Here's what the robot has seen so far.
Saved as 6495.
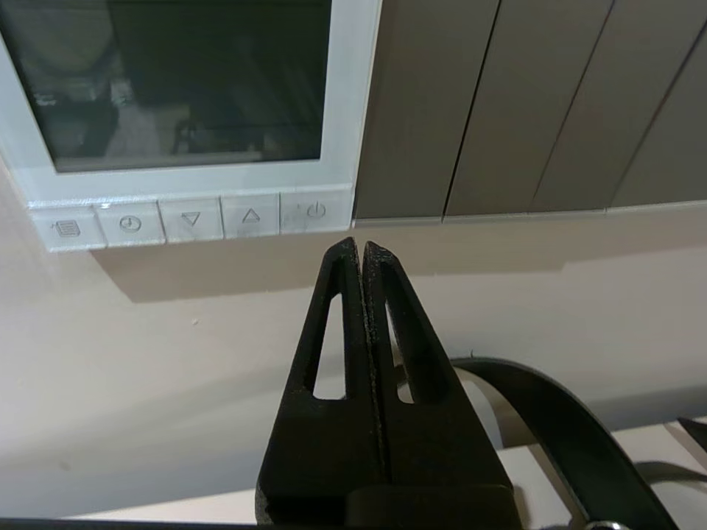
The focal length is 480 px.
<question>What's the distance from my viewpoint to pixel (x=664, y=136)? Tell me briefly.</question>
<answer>The depth is 15.0 cm.</answer>
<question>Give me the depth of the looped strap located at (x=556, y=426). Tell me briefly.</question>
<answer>The looped strap located at (x=556, y=426) sits about 25.3 cm away.</answer>
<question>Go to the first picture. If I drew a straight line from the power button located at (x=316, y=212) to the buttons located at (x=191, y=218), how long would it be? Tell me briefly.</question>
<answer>That's roughly 3.5 cm.</answer>
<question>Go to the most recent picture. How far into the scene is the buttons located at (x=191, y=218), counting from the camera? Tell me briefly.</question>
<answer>It's 13.1 cm away.</answer>
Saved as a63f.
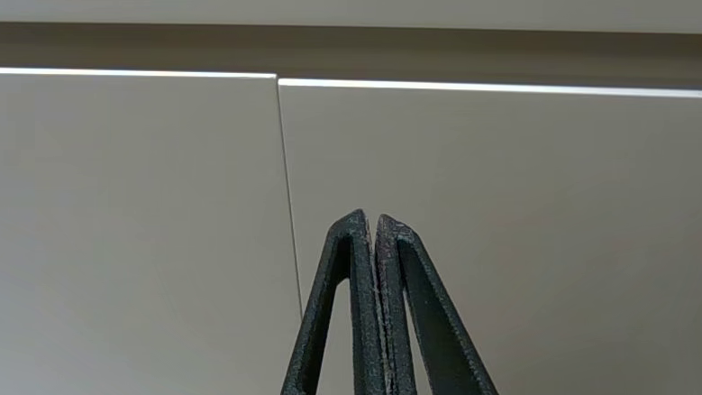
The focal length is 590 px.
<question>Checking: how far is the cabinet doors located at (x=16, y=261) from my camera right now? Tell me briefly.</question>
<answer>Approximately 39.5 cm.</answer>
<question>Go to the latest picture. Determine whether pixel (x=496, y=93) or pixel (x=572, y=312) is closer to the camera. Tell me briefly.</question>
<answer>It's pixel (x=496, y=93).</answer>
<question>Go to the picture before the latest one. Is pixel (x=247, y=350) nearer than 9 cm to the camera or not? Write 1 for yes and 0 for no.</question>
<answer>0</answer>
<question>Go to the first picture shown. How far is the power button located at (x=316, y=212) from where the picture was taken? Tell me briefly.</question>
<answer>13.8 cm.</answer>
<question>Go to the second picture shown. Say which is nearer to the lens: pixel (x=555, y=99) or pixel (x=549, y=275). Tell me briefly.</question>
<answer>Pixel (x=555, y=99) is closer to the camera.</answer>
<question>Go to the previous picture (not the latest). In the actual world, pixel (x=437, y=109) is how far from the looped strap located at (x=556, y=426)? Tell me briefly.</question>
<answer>I get 19.6 cm.</answer>
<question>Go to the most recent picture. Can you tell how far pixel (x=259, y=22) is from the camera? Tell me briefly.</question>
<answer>Estimated at 27.6 cm.</answer>
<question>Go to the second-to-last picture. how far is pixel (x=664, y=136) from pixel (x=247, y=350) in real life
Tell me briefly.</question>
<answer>It comes to 17.1 cm.</answer>
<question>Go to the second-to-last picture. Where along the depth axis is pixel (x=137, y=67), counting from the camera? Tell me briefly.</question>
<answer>About 10.0 cm from the camera.</answer>
